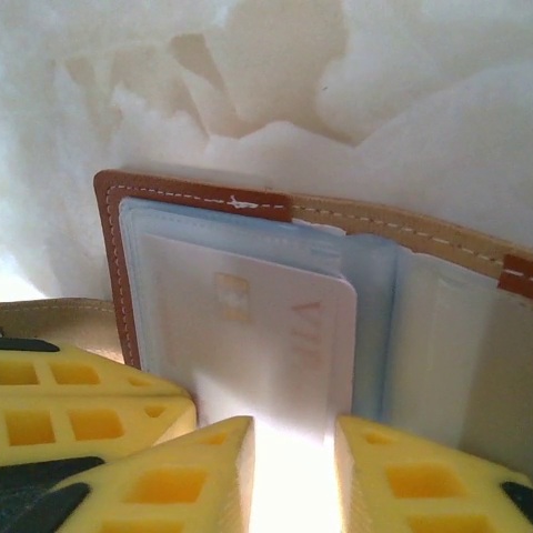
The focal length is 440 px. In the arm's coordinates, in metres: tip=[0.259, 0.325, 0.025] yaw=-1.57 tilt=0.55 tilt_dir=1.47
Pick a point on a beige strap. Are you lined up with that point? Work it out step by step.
Beige strap: pixel (4, 317)
Where the gripper would land: (303, 427)
Offset right in the picture ≈ -0.098 m
Offset up in the picture ≈ 0.005 m
Picture right, in the arm's axes = (cos(yaw), sin(yaw)) = (cos(-1.57), sin(-1.57)) = (0.001, -1.000)
Picture up, in the arm's axes = (-sin(yaw), cos(yaw)) = (1.000, 0.001)
Move = offset right × picture right + offset up × picture up = -0.098 × (0.001, -1.000) + 0.005 × (1.000, 0.001) = (0.005, 0.098) m
New position = tip + move = (0.259, 0.325) + (0.005, 0.098) = (0.264, 0.423) m
Distance to move = √(0.005² + 0.098²) = 0.098 m
Lined up (within 0.02 m)? 0.098 ≥ 0.02, so no
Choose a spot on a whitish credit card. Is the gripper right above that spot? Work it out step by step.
Whitish credit card: pixel (261, 322)
Where the gripper would land: (303, 427)
Offset right in the picture ≈ -0.010 m
Offset up in the picture ≈ 0.023 m
Picture right, in the arm's axes = (cos(yaw), sin(yaw)) = (cos(-1.57), sin(-1.57)) = (0.001, -1.000)
Picture up, in the arm's axes = (-sin(yaw), cos(yaw)) = (1.000, 0.001)
Move = offset right × picture right + offset up × picture up = -0.010 × (0.001, -1.000) + 0.023 × (1.000, 0.001) = (0.023, 0.010) m
New position = tip + move = (0.259, 0.325) + (0.023, 0.010) = (0.282, 0.335) m
Distance to move = √(0.023² + 0.010²) = 0.025 m
Lined up (within 0.02 m)? 0.025 ≥ 0.02, so no
